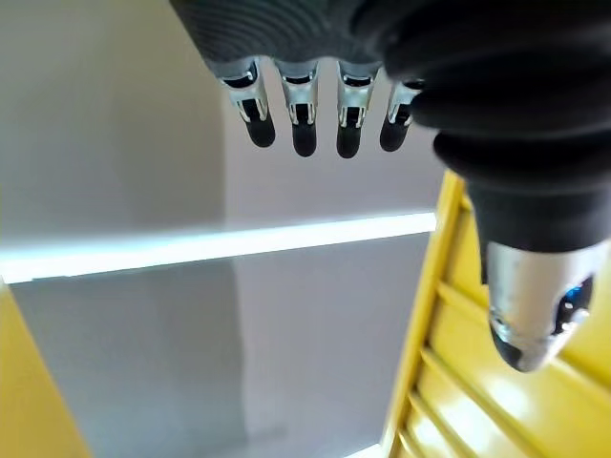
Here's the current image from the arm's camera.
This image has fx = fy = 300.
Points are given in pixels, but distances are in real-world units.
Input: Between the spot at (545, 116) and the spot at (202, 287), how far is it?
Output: 0.737 m
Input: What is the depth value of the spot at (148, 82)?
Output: 0.551 m
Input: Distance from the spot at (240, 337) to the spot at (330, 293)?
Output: 0.285 m
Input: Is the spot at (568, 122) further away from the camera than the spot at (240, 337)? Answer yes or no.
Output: no
